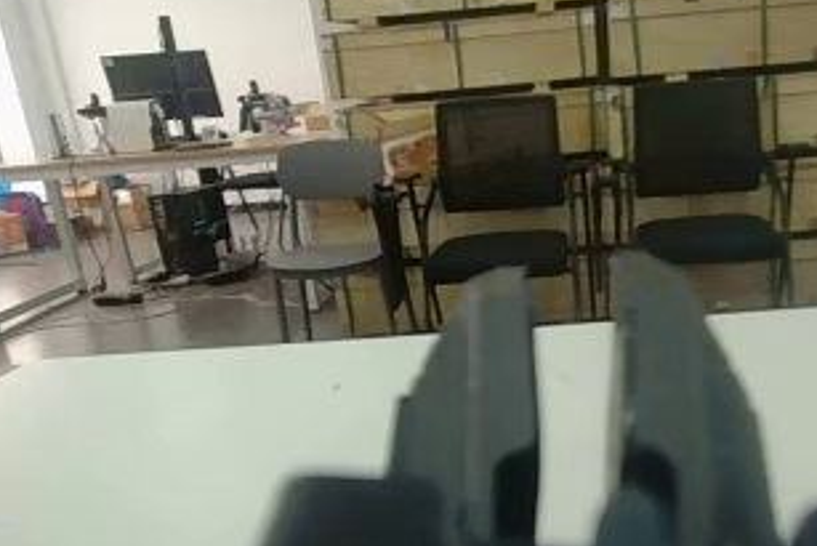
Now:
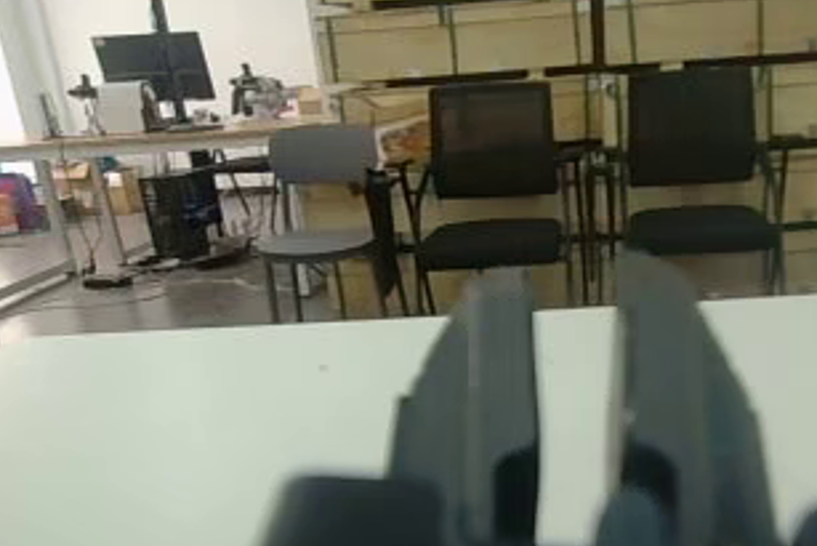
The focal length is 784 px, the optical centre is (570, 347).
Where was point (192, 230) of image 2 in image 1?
[202, 246]
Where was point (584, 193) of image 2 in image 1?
[590, 204]
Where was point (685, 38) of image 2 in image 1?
[689, 49]
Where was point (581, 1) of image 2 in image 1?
[585, 14]
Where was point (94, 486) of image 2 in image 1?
[108, 508]
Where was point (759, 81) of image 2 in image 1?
[764, 91]
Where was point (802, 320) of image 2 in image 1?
[813, 333]
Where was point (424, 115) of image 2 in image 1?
[431, 130]
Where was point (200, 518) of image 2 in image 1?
[214, 540]
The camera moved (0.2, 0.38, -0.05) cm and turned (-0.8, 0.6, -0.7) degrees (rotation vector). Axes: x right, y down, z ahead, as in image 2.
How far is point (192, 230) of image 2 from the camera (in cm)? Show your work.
Match in image 1: (202, 246)
Lens distortion: small
Corrected for the turn = (202, 246) rotated by (0.8, -0.6, 0.7) degrees = (193, 230)
Shift in x = 193 - 192 = 1 px, too small to triangulate
Depth by eye ≈ 417.2 cm
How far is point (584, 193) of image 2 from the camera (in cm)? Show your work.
Match in image 1: (590, 204)
Lens distortion: small
Corrected for the turn = (590, 204) rotated by (0.8, -0.6, 0.7) degrees = (584, 193)
Shift in x = 584 - 584 = 0 px, too small to triangulate
Depth by eye ≈ 275.5 cm
